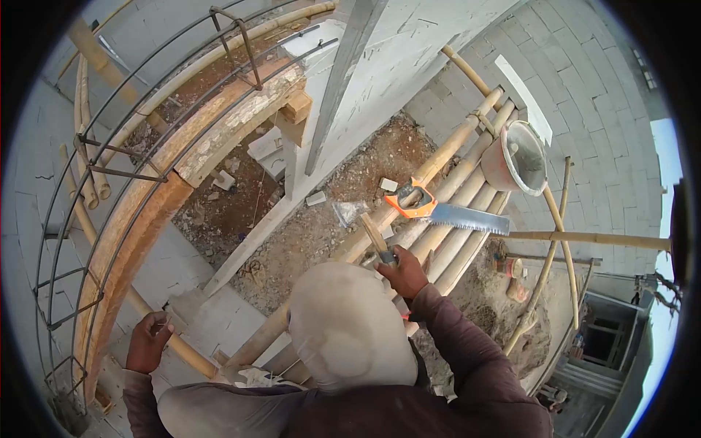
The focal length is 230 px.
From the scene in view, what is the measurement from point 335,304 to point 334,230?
2.45 metres

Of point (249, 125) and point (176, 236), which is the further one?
point (176, 236)

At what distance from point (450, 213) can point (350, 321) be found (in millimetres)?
588

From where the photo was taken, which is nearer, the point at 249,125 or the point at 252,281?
the point at 249,125

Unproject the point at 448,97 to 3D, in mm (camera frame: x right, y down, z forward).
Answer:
(1184, -1590, 2022)

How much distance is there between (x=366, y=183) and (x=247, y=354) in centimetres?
240.1

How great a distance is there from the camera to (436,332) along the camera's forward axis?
14.65 inches

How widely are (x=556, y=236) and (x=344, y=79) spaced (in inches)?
71.63

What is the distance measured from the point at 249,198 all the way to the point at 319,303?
234.0 centimetres

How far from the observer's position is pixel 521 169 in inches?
28.53

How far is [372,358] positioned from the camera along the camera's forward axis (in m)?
0.26

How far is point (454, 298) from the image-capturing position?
10.072 ft

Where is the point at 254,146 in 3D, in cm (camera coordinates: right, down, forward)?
(-86.9, -84.9, 190.4)

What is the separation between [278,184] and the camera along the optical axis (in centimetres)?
239.2

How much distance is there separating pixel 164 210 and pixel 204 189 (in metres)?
2.31

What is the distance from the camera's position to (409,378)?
1.017 feet

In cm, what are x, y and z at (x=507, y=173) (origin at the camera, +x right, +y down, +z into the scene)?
(56.4, -21.5, 60.9)

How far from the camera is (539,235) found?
48.02 inches

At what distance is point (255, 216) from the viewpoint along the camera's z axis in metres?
2.38

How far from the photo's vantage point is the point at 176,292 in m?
1.25
